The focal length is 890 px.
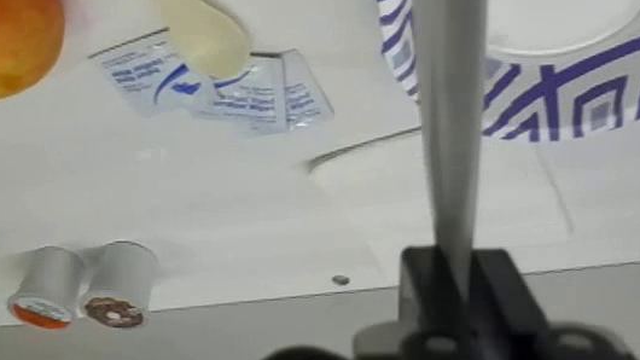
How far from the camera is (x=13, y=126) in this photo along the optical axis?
1.757 feet

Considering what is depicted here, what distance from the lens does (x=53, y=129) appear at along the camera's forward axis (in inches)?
21.00

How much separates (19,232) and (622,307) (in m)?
0.412

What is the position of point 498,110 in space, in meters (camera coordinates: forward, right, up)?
(0.442, 0.088, 0.034)

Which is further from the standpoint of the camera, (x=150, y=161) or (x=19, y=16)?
(x=150, y=161)

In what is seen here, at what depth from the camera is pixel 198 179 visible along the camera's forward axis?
555mm

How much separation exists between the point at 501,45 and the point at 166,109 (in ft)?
0.627

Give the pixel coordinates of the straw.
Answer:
(452,5)

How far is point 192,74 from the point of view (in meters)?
0.481

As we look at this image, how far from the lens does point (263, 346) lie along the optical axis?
0.643 m

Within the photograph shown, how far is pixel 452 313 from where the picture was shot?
13.9 cm

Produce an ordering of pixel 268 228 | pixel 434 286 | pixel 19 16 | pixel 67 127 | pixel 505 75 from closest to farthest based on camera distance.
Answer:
1. pixel 434 286
2. pixel 19 16
3. pixel 505 75
4. pixel 67 127
5. pixel 268 228

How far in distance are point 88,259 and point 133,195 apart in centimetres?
9.3

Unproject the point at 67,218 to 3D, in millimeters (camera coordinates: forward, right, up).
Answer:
(604, -174, -26)

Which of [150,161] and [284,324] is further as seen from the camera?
[284,324]

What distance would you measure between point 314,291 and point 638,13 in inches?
12.41

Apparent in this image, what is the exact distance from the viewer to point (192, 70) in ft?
1.572

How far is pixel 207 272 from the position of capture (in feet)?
2.098
